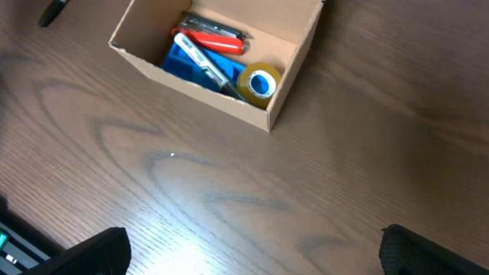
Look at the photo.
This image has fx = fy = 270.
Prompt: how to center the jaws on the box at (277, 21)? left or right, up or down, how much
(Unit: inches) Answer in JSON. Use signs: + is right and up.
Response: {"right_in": 1.2, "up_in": 3.0}

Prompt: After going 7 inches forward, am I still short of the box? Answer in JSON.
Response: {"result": true}

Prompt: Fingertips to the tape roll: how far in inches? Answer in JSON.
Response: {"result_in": 10.7}

